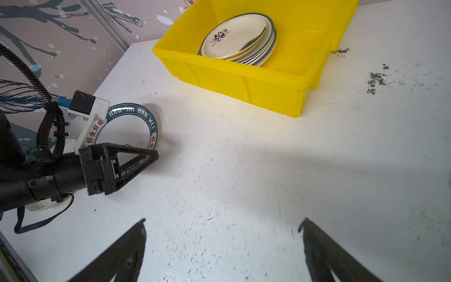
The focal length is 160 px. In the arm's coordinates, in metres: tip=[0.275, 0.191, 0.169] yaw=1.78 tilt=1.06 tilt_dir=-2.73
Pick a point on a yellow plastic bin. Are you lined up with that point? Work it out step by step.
Yellow plastic bin: pixel (268, 89)
Going straight down, the gripper lands at: (261, 237)
Offset right in the image ≈ 0.045 m
Offset up in the image ≈ 0.190 m
Image right, in the arm's axes = (cos(yaw), sin(yaw)) = (cos(1.78), sin(1.78)) = (-0.208, 0.978)
Image up, in the arm's axes = (-sin(yaw), cos(yaw)) = (-0.978, -0.208)
Move = offset right * image right + offset up * image up = 0.045 * (-0.208, 0.978) + 0.190 * (-0.978, -0.208) = (-0.195, 0.004) m
Target = tip + move = (0.275, 0.191) + (-0.195, 0.004) = (0.080, 0.195) m
Length of the move = sqrt((-0.195)^2 + 0.004^2) = 0.195 m
Lined up (within 0.02 m)? 0.195 >= 0.02, so no
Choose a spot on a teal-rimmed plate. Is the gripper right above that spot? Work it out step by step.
Teal-rimmed plate: pixel (127, 132)
Going straight down, the gripper lands at: (261, 237)
Offset right in the image ≈ -0.318 m
Offset up in the image ≈ 0.229 m
Image right, in the arm's axes = (cos(yaw), sin(yaw)) = (cos(1.78), sin(1.78)) = (-0.208, 0.978)
Image up, in the arm's axes = (-sin(yaw), cos(yaw)) = (-0.978, -0.208)
Move = offset right * image right + offset up * image up = -0.318 * (-0.208, 0.978) + 0.229 * (-0.978, -0.208) = (-0.158, -0.359) m
Target = tip + move = (0.275, 0.191) + (-0.158, -0.359) = (0.117, -0.168) m
Length of the move = sqrt((-0.158)^2 + (-0.359)^2) = 0.392 m
Lined up (within 0.02 m)? 0.392 >= 0.02, so no
